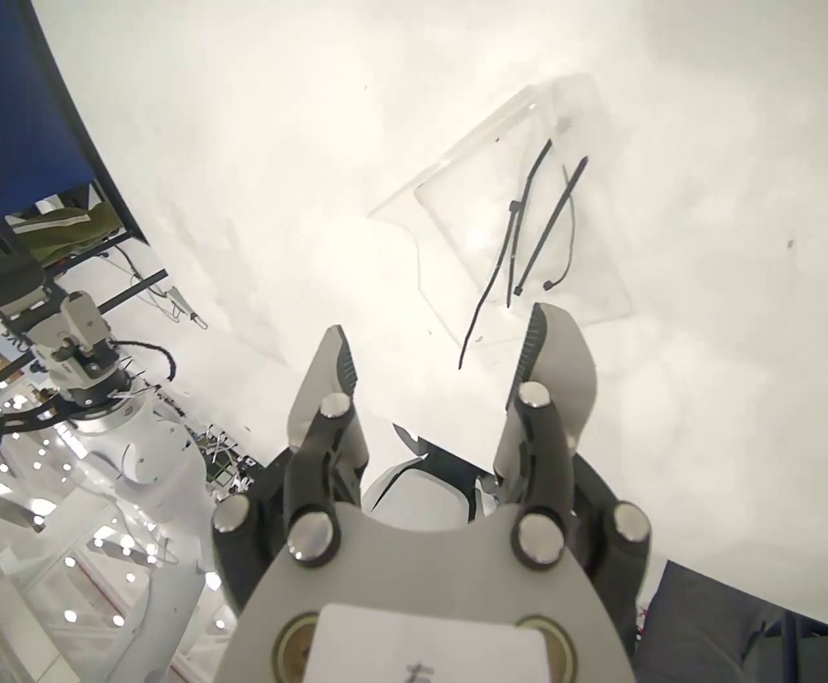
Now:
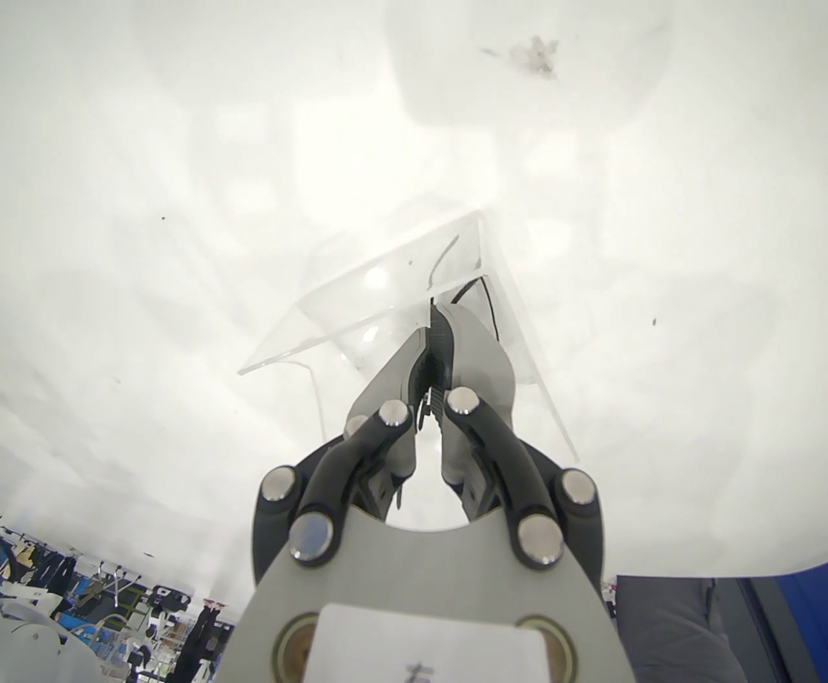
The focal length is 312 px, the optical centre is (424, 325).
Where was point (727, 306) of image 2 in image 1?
out of view
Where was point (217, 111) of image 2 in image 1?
out of view
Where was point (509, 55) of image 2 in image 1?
out of view
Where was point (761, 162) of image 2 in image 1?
out of view
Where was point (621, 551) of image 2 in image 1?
[683, 527]
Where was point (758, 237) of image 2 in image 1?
out of view
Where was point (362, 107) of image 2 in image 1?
out of view
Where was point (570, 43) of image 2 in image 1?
out of view
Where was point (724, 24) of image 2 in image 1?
out of view
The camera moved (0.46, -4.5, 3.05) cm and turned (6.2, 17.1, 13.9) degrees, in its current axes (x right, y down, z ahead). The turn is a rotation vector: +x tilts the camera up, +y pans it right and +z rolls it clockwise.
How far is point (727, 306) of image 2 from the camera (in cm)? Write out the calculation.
Match in image 1: out of view, so can't triangulate
Depth by eye ~ 11.5 cm
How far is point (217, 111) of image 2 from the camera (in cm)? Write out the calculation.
Match in image 1: out of view, so can't triangulate
Depth by eye ~ 9.2 cm
